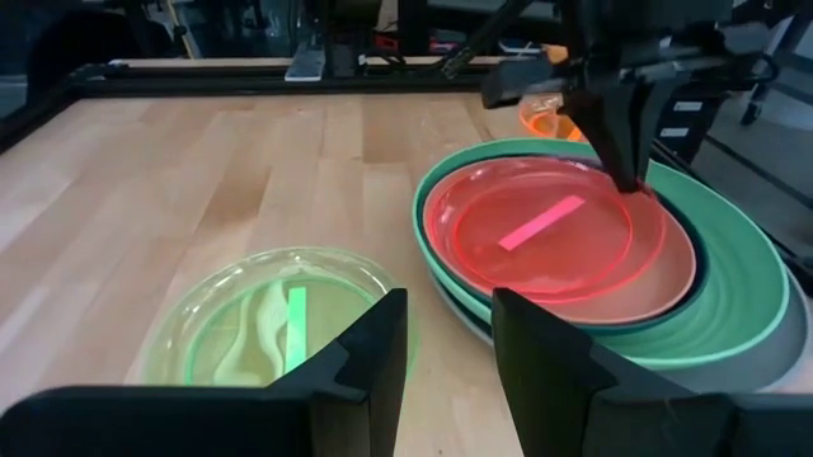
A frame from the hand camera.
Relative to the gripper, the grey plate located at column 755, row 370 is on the right.
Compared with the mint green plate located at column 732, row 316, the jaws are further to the left in the image.
